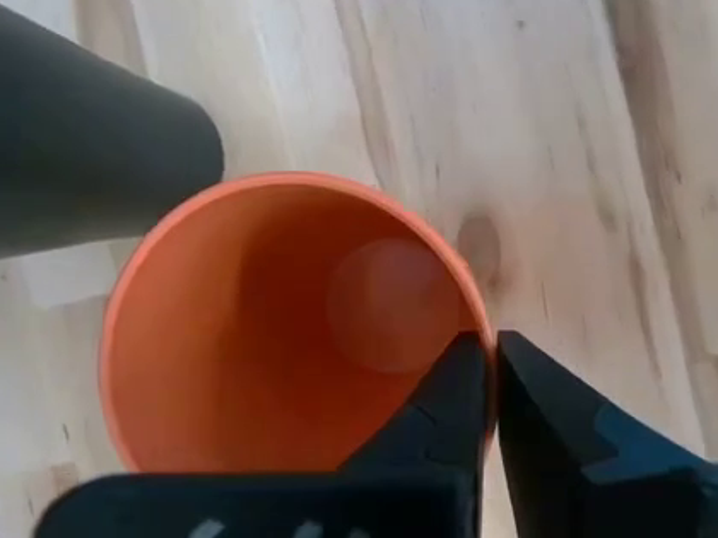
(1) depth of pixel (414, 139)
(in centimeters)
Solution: 22.4 centimeters.
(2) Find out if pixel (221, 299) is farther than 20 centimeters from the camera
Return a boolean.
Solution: False
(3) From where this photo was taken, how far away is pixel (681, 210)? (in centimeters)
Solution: 19.8 centimeters.
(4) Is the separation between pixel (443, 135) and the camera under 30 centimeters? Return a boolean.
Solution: True
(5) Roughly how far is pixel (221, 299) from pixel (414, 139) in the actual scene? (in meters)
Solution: 0.120 meters.
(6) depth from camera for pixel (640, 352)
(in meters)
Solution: 0.205 meters.
